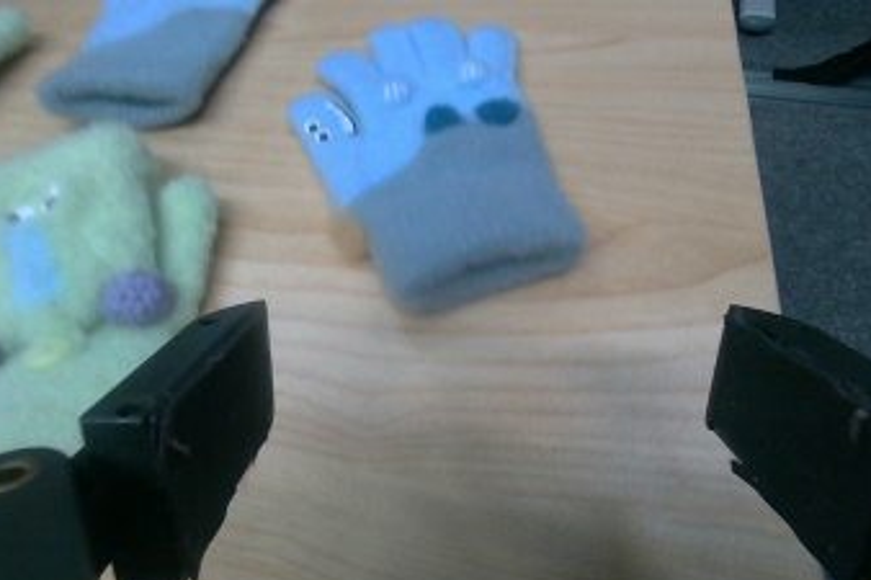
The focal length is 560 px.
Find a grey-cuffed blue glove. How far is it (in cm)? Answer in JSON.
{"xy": [444, 155], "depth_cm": 16.9}
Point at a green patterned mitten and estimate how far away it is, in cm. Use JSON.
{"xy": [37, 310], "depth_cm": 13.9}
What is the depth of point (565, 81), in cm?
20.4
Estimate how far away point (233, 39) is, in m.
0.218
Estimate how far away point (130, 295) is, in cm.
14.0
